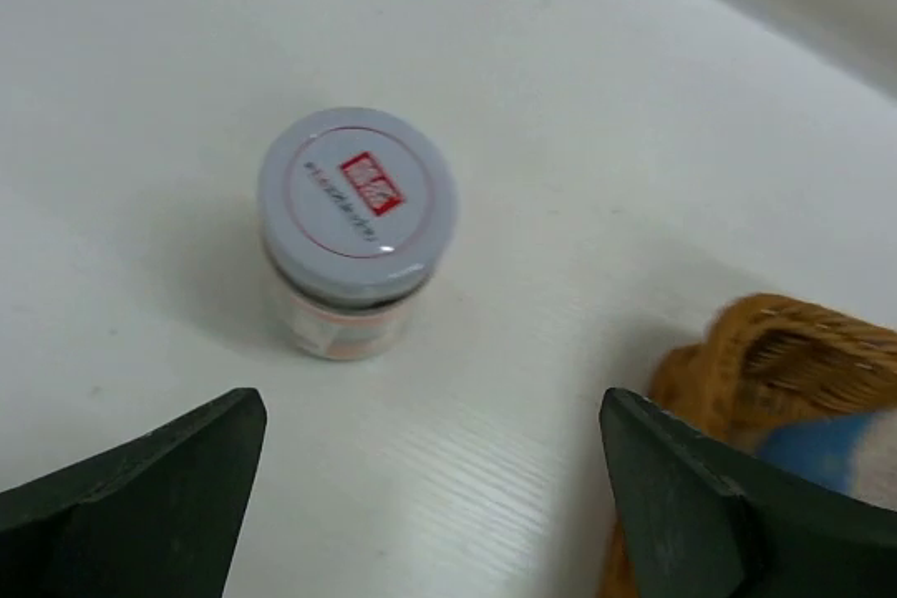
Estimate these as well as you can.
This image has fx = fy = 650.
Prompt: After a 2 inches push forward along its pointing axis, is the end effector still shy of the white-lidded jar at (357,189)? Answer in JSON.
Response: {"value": true}

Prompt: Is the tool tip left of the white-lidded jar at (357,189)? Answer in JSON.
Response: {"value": false}

